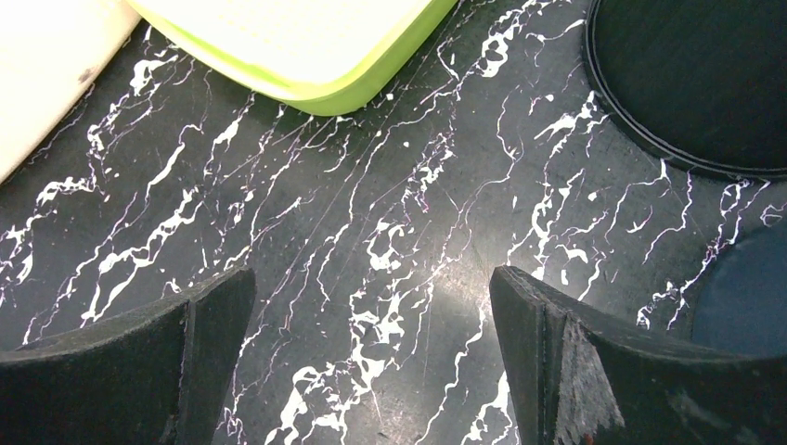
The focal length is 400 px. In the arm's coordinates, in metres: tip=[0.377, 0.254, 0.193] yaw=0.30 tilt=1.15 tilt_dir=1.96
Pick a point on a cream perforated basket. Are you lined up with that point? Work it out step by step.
Cream perforated basket: pixel (316, 51)
Spot straight below the gripper: (419, 304)
Offset right in the picture ≈ -0.055 m
Offset up in the picture ≈ 0.160 m
Picture right, in the arm's axes = (cos(yaw), sin(yaw)) = (cos(0.30), sin(0.30)) = (0.955, 0.296)
Picture up, in the arm's axes = (-sin(yaw), cos(yaw)) = (-0.296, 0.955)
Move = offset right × picture right + offset up × picture up = -0.055 × (0.955, 0.296) + 0.160 × (-0.296, 0.955) = (-0.100, 0.137) m
Goal = tip + move = (0.377, 0.254) + (-0.100, 0.137) = (0.277, 0.391) m
Distance to move = √((-0.100)² + 0.137²) = 0.170 m
Lined up (within 0.02 m)? 0.170 ≥ 0.02, so no
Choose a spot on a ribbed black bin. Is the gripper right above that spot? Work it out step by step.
Ribbed black bin: pixel (687, 56)
Spot straight below the gripper: (419, 304)
Offset right in the picture ≈ 0.178 m
Offset up in the picture ≈ 0.141 m
Picture right, in the arm's axes = (cos(yaw), sin(yaw)) = (cos(0.30), sin(0.30)) = (0.955, 0.296)
Picture up, in the arm's axes = (-sin(yaw), cos(yaw)) = (-0.296, 0.955)
Move = offset right × picture right + offset up × picture up = 0.178 × (0.955, 0.296) + 0.141 × (-0.296, 0.955) = (0.128, 0.187) m
Goal = tip + move = (0.377, 0.254) + (0.128, 0.187) = (0.505, 0.441) m
Distance to move = √(0.128² + 0.187²) = 0.227 m
Lined up (within 0.02 m)? 0.227 ≥ 0.02, so no
